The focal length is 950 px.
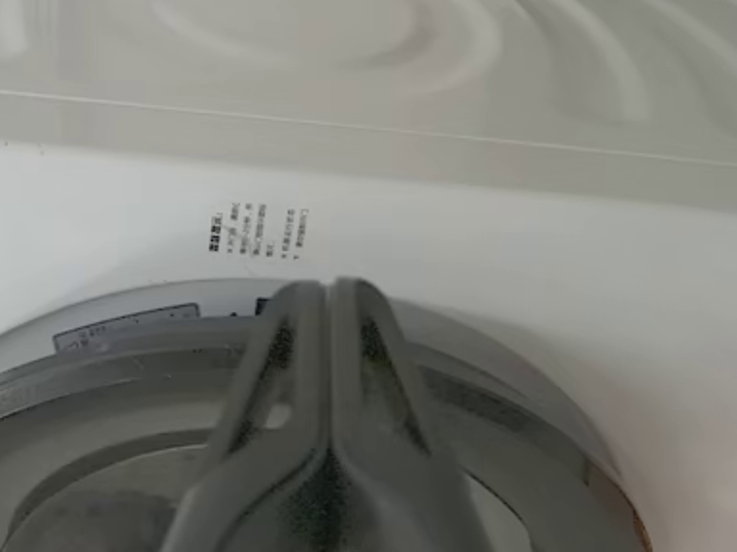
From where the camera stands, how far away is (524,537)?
1.733 ft

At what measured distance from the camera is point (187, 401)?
475 millimetres

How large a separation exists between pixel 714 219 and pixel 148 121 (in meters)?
0.280

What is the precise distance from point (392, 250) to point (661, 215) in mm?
131

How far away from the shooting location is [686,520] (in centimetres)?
59.4

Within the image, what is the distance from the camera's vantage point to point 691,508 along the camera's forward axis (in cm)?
58.9

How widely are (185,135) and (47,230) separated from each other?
0.081 meters

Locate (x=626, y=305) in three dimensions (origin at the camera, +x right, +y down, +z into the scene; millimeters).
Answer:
(129, 14, 498)

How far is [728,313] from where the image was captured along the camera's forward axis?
1.663ft

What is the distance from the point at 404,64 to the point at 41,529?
1.167ft

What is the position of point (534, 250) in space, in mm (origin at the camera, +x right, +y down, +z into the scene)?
(79, -14, 473)

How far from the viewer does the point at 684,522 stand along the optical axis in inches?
23.46

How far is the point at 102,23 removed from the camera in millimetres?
546

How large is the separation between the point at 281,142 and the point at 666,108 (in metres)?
0.250

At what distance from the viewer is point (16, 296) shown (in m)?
0.461

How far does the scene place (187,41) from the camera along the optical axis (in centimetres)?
54.5

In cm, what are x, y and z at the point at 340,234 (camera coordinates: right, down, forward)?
(-1.6, -2.1, 45.7)
